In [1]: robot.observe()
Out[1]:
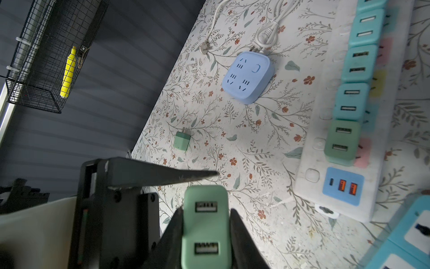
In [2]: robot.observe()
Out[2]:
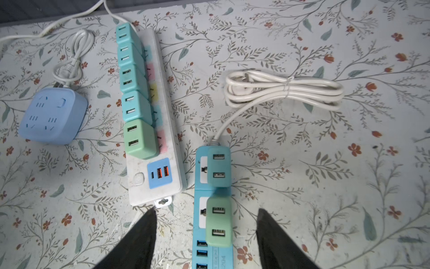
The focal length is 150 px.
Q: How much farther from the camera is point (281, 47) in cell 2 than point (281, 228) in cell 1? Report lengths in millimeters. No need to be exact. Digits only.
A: 46
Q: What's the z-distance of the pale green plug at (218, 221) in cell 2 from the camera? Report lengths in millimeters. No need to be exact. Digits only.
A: 148
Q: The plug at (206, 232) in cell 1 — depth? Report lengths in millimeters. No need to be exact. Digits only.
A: 78
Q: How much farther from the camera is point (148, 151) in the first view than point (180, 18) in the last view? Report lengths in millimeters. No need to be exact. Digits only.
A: 235
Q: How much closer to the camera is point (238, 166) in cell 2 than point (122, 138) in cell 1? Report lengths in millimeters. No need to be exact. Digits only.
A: 431
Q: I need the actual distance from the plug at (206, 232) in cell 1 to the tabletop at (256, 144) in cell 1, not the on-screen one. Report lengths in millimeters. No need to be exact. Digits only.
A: 246
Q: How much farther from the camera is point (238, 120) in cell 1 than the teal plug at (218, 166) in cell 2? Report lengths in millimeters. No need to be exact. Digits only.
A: 183
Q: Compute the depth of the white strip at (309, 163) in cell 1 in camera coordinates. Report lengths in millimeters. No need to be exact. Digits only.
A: 212
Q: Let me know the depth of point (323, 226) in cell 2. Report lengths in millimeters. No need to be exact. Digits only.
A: 196
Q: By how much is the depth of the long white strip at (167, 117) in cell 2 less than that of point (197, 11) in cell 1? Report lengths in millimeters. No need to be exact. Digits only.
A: 393
